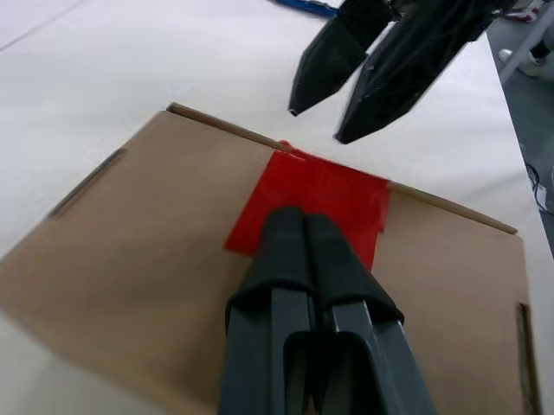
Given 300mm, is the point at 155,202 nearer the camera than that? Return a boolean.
True
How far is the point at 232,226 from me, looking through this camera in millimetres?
Roughly 115mm
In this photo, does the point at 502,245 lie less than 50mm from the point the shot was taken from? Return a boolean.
False
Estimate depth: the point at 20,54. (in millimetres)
Roughly 271mm
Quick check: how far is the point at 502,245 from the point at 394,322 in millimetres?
Roughly 83mm
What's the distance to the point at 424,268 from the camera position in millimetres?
Roughly 111mm
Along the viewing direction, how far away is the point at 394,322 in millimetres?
Roughly 61mm
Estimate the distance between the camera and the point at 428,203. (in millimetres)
Roughly 128mm
